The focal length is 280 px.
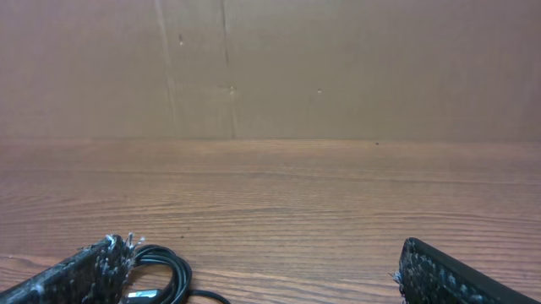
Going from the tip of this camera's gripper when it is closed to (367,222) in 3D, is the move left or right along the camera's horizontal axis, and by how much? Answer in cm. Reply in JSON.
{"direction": "right", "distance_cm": 13.4}

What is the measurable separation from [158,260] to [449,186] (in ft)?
1.431

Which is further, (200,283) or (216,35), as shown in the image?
(216,35)

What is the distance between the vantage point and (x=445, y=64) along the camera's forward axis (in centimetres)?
53.0

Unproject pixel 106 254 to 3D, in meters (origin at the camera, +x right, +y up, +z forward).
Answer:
(-0.047, -0.030, 0.079)

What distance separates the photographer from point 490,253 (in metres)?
0.311

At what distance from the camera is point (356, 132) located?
608mm

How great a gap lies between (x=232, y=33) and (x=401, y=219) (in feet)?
1.510

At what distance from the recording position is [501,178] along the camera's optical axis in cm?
44.5

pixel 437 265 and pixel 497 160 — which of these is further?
pixel 497 160

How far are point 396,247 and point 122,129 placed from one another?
0.654m

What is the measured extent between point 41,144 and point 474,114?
1.003 metres

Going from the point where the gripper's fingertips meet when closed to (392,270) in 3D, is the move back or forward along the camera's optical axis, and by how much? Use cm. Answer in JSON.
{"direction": "forward", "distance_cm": 20.4}

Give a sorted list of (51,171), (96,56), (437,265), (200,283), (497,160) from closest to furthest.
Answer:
(437,265) < (200,283) < (497,160) < (51,171) < (96,56)

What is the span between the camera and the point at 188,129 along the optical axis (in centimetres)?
66.1

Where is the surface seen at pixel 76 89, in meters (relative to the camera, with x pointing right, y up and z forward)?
(-0.463, 0.149, 0.657)

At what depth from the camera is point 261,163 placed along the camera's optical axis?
537mm

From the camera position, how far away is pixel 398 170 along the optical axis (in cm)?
48.7

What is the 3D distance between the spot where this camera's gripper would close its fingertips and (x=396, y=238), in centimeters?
30.2

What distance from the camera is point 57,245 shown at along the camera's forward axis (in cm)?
36.1

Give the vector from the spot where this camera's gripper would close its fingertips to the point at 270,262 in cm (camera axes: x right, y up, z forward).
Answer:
(0.2, -9.5, 22.5)

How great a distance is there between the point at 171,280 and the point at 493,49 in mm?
656

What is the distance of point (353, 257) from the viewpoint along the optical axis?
318mm

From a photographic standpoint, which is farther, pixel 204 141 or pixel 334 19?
pixel 204 141

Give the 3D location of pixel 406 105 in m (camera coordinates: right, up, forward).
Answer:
(0.288, 0.095, 0.571)

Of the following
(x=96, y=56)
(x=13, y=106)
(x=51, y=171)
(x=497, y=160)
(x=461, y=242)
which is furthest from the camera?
(x=13, y=106)

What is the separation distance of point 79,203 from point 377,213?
1.533 ft
